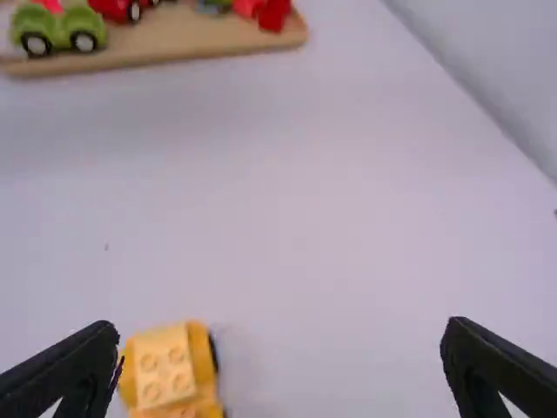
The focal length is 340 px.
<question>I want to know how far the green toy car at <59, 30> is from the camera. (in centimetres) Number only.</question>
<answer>38.2</answer>
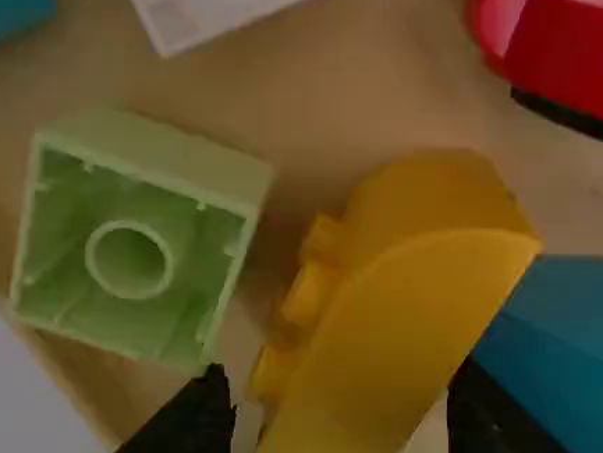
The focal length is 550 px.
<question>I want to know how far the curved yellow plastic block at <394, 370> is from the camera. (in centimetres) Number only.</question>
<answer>7.7</answer>
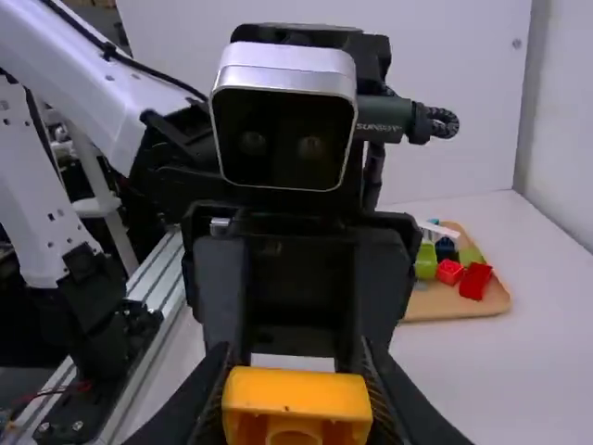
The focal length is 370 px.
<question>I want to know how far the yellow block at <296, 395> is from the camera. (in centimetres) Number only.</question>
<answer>7.5</answer>
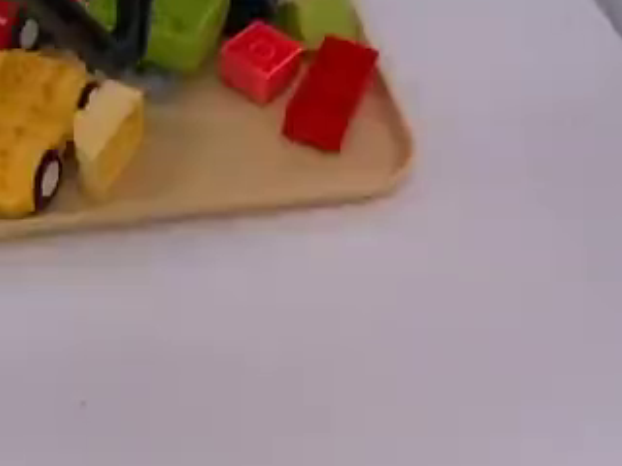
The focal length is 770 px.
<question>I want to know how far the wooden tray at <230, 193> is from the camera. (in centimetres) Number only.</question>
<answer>37.8</answer>
